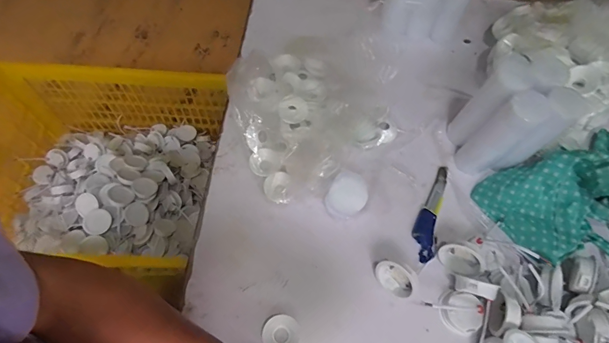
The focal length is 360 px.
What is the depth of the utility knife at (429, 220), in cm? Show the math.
Edge pixels: (439, 167), (423, 263)
True span across the line of sight ≈ 18.1 cm
Span in pixels = √((439 − 423)² + (263 − 167)²) = 97 px
Depth = focal length × true span ÷ span in pixels = 360 × 18.1 ÷ 97 = 67.2 cm
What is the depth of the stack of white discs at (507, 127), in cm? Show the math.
Edge pixels: (463, 172), (542, 94)
True span across the line of sight ≈ 19.6 cm
Span in pixels = √((542 − 463)² + (172 − 94)²) = 111 px
Depth = focal length × true span ÷ span in pixels = 360 × 19.6 ÷ 111 = 63.6 cm
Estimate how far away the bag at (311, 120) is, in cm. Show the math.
Edge pixels: (228, 73), (396, 73)
True span across the line of sight ≈ 33.1 cm
Span in pixels = 396 − 228 = 168 px
Depth = focal length × true span ÷ span in pixels = 360 × 33.1 ÷ 168 = 70.9 cm
